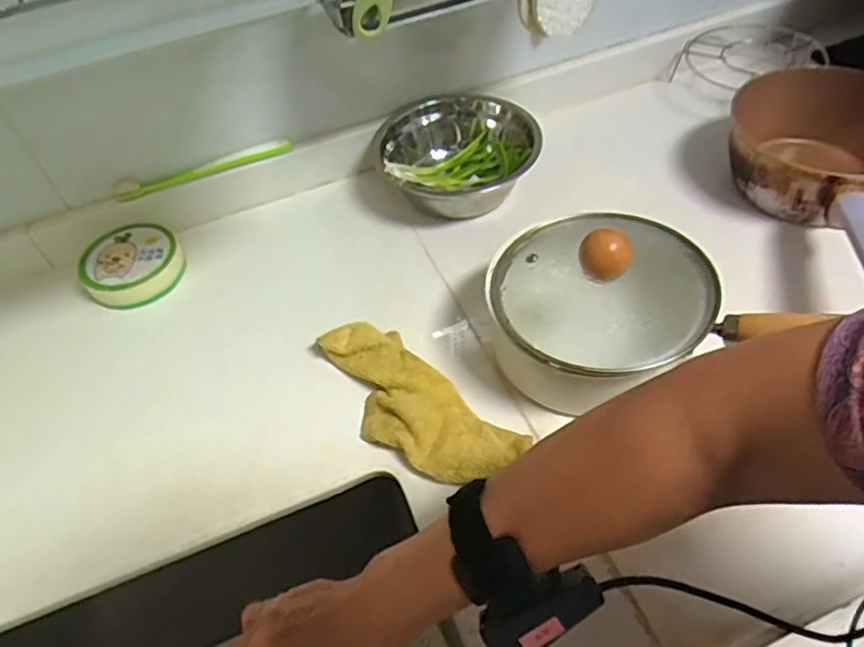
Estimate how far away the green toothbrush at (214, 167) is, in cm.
66.5
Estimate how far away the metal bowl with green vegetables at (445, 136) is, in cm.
67.0
